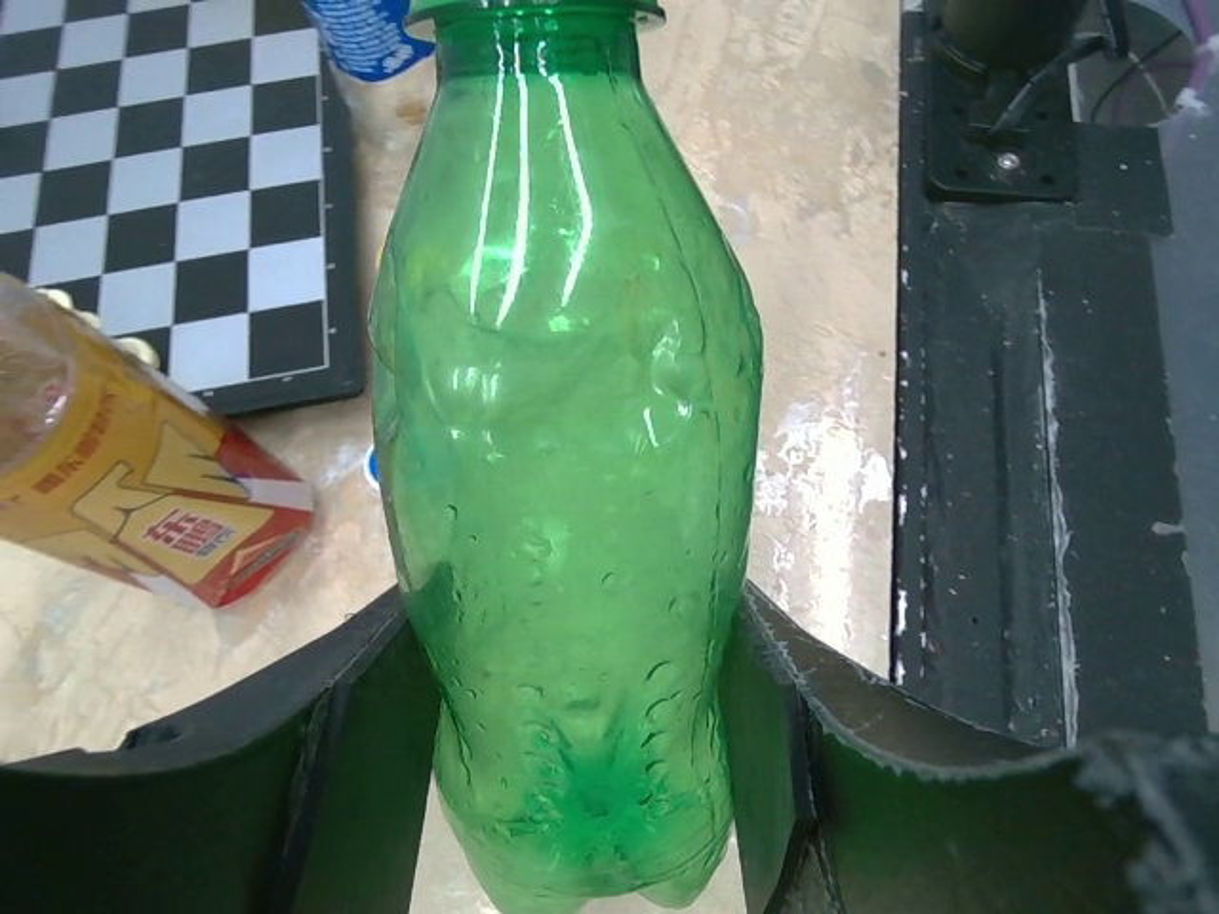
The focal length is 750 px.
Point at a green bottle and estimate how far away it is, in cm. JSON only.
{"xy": [564, 328], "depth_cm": 8.4}
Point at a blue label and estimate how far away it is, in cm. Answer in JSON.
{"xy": [366, 39], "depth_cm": 30.6}
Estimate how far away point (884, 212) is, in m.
0.364
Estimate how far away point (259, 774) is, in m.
0.066
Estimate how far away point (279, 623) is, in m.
0.306
